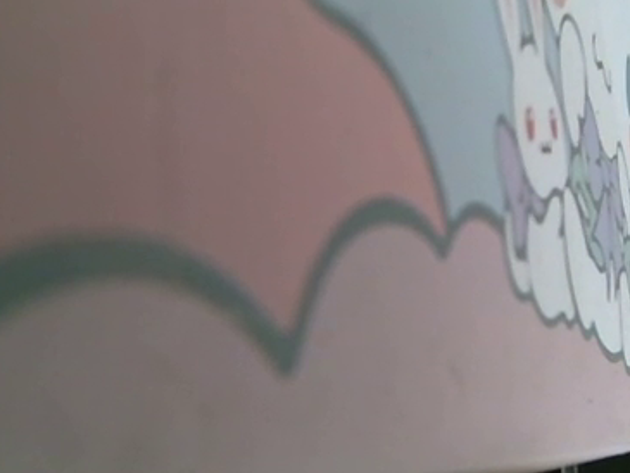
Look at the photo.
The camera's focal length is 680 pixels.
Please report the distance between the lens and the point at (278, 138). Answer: Roughly 4.8 centimetres.
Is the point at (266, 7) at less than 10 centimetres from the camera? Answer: Yes.
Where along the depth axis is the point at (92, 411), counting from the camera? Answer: Roughly 3.9 centimetres.
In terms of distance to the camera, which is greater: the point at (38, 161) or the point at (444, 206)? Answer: The point at (444, 206).
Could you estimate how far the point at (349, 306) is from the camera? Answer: Roughly 5.3 centimetres.
